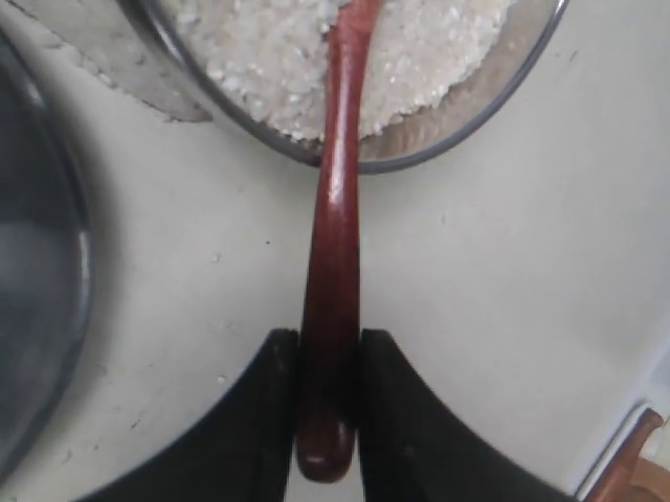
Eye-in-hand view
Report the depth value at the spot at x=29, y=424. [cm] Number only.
15.5

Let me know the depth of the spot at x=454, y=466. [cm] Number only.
6.7

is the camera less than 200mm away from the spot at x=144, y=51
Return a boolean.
true

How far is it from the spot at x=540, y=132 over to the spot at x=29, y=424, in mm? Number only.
270

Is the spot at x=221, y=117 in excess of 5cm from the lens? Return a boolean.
true

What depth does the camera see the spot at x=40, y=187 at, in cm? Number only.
13.4

